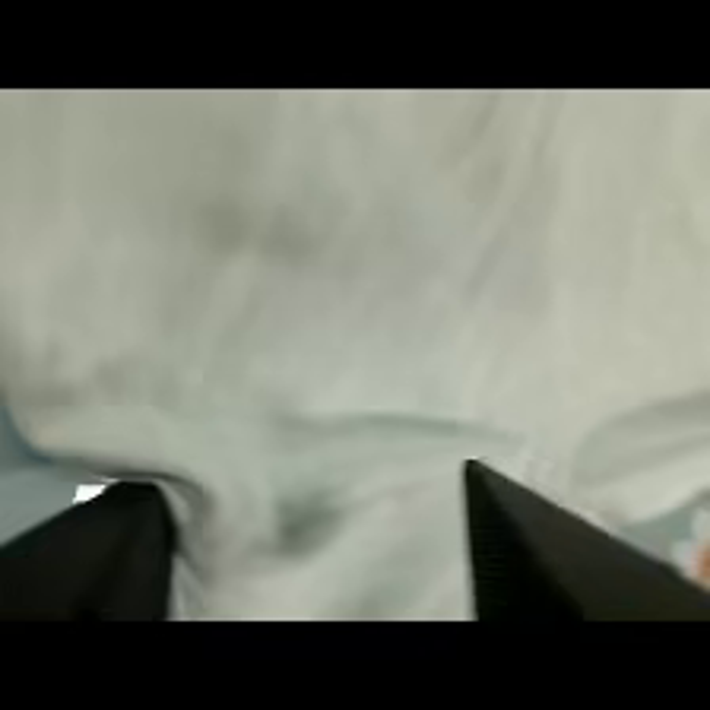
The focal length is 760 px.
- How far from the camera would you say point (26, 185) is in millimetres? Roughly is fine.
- 131 millimeters
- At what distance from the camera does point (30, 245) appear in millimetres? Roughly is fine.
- 136 millimeters
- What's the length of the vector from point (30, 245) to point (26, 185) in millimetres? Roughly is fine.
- 11 millimeters
